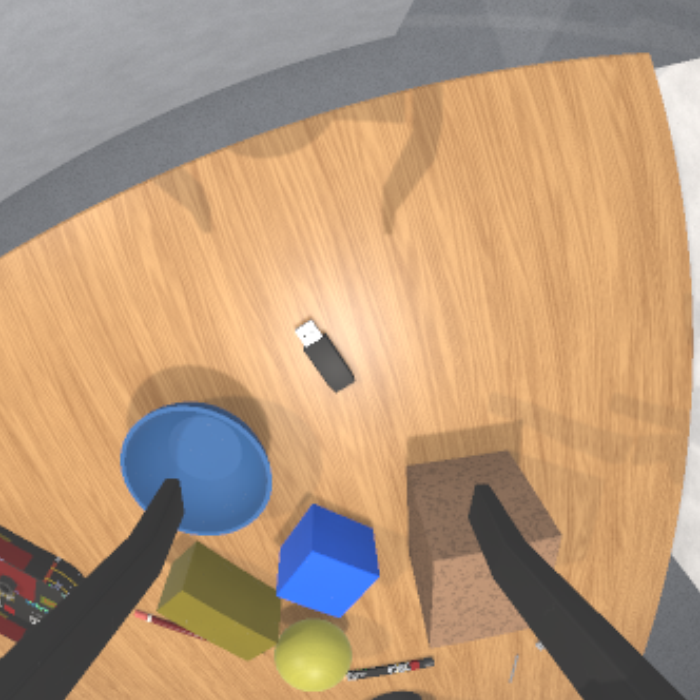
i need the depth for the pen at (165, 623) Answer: 0.361 meters.
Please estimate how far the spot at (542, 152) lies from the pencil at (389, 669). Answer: 0.464 meters.
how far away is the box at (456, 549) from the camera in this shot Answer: 0.237 meters.
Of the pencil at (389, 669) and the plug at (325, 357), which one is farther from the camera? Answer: The pencil.
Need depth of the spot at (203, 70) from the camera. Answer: 0.685 meters.
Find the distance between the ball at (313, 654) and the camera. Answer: 0.317 meters.
